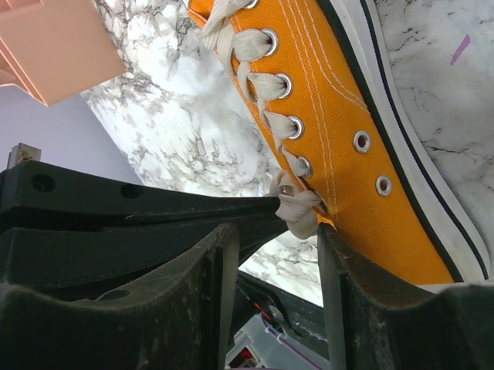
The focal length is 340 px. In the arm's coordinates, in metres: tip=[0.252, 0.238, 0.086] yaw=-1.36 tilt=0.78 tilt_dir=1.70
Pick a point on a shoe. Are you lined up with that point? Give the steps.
Shoe: at (299, 48)
Spot straight below the gripper: (372, 151)
Gap right in the picture ≈ -0.014 m
Gap up in the picture ≈ 0.068 m
Picture right, in the arm's axes = (cos(yaw), sin(yaw)) = (cos(-1.36), sin(-1.36)) = (0.209, -0.978)
Picture up, in the arm's axes = (-sin(yaw), cos(yaw)) = (0.978, 0.209)
Move = gap right × picture right + gap up × picture up = -0.014 × (0.209, -0.978) + 0.068 × (0.978, 0.209) = (0.064, 0.028) m
Goal = tip + move = (0.252, 0.238) + (0.064, 0.028) = (0.316, 0.266) m
Length of the move = √(0.064² + 0.028²) = 0.070 m
Lined up (within 0.02 m)? 0.070 ≥ 0.02, so no
